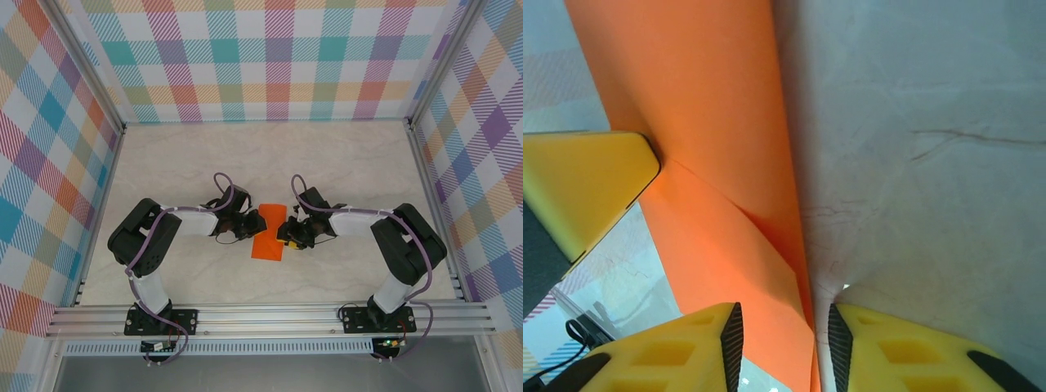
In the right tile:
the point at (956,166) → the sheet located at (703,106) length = 0.062 meters.
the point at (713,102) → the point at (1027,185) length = 0.067 meters.
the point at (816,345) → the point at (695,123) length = 0.080 meters.
